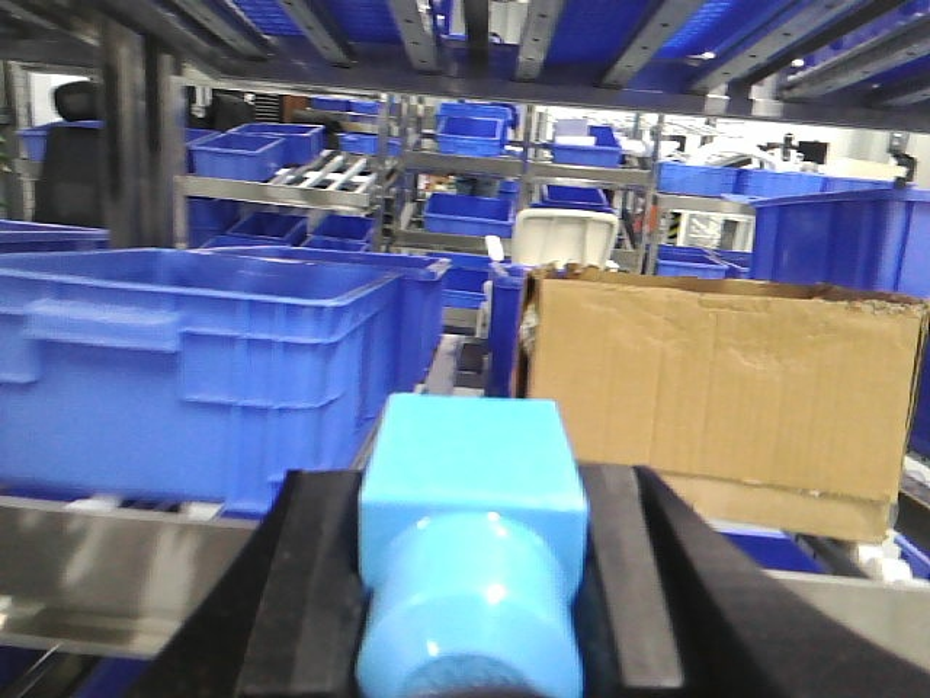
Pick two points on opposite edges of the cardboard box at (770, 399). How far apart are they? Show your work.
Real span ≈ 29.7 cm
Edges: (529, 357), (910, 424)
Span in pixels = √((910 - 529)² + (424 - 357)²) = 387 px
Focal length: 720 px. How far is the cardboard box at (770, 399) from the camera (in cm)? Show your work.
Distance from the camera = focal length · real span / span in pixels = 720 · 29.7 / 387 = 55.3 cm
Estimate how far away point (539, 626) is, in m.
0.08
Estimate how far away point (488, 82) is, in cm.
124.7
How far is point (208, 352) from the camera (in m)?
0.51
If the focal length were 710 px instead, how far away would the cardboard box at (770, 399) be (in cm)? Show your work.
Distance from the camera = focal length · real span / span in pixels = 710 · 29.7 / 387 = 54.5 cm
